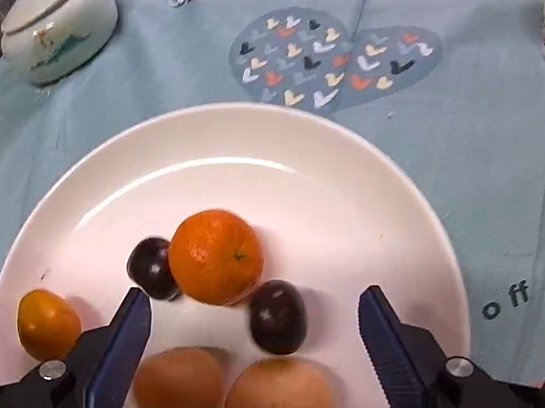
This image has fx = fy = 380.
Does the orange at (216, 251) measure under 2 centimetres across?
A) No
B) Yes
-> A
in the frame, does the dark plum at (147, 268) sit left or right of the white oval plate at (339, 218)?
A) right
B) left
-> B
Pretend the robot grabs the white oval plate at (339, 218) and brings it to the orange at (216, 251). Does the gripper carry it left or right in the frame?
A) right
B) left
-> B
